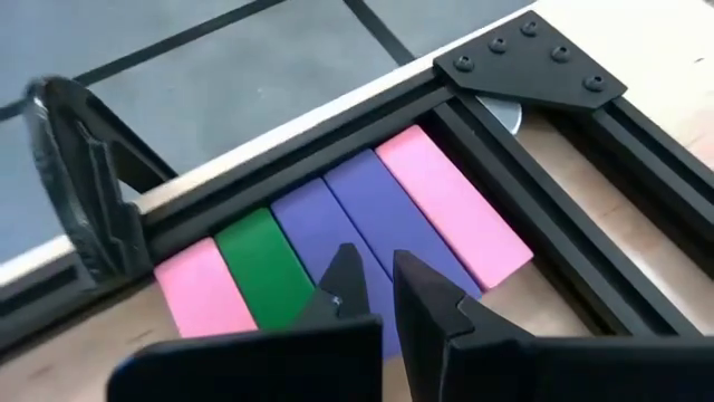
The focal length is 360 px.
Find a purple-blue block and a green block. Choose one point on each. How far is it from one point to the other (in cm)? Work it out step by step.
Purple-blue block: at (391, 222), depth ~ 14.5 cm
Green block: at (271, 278), depth ~ 13.7 cm
Offset across the image ~ 5.0 cm
Depth offset = 14.5 - 13.7 = 0.8 cm
Total distance = sqrt(offset across the image**2 + depth offset**2) = sqrt(5.0**2 + 0.8**2) = 5.1 cm
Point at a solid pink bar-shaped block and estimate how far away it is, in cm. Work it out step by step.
Pixel: (494, 252)
Opposite edges: (400, 134), (510, 274)
Apparent span = sqrt((510 - 400)**2 + (274 - 134)**2) = 178 px
Physical span ~ 7.3 cm
Depth = focal length * physical span / apparent span = 360 * 7.3 / 178 = 14.8 cm
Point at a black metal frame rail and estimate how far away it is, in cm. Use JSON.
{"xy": [614, 296], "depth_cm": 12.5}
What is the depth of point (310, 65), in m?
1.340
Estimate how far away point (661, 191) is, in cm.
14.3
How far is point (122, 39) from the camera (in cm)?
141.8
